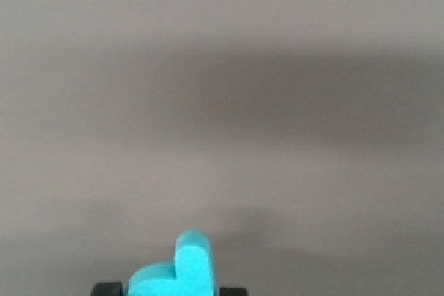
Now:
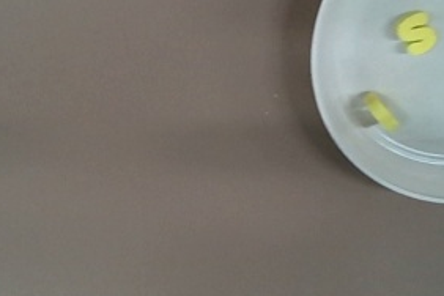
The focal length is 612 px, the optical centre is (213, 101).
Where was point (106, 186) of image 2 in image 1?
[371, 134]
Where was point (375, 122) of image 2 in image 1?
out of view
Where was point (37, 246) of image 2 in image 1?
hidden
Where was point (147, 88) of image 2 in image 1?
out of view
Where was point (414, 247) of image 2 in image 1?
out of view
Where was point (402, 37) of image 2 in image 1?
out of view
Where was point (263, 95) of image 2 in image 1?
out of view
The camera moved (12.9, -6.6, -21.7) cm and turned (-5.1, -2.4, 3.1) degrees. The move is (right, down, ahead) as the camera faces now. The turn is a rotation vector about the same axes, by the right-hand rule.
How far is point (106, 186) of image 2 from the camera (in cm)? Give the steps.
Same point in image 1: (371, 134)
Lens distortion: small
With the camera's turn undone = (371, 134) rotated by (5.1, 2.4, -3.1) degrees = (399, 70)
Shift in x = 399 - 106 = 293 px
Pixels from centre = 399 - 213 = 186 px
Depth = (focal length * move right - pixels from centre * move ahead) / shift = (612 * 12.9 - 186 * (-21.7)) / 293 = (7894.8 - (-4036.2)) / 293 = 11931 / 293 = 40.7 cm
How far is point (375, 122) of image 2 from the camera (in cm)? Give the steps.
Same point in image 1: out of view, so can't triangulate
Estimated depth ≈ 37.6 cm
